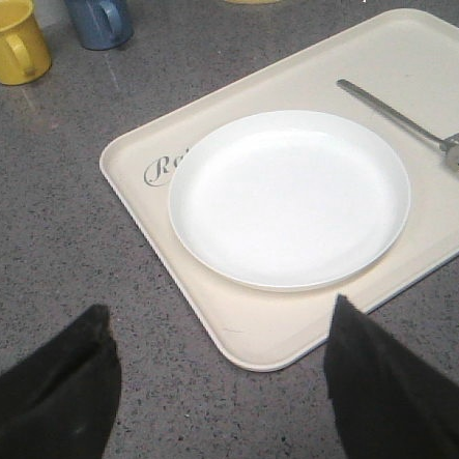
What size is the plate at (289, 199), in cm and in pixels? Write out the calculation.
Actual size ≈ 18.2 cm
Opposite edges: (169, 200), (409, 200)
Apparent size = 409 − 169 = 240 px
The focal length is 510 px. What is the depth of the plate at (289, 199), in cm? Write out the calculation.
Distance = focal length × actual size / apparent size = 510 × 18.2 / 240 = 38.7 cm
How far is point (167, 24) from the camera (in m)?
0.617
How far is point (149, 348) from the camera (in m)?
0.341
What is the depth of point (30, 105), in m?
0.540
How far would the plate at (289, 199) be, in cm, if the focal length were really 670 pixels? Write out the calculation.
Distance = focal length × actual size / apparent size = 670 × 18.2 / 240 = 50.8 cm
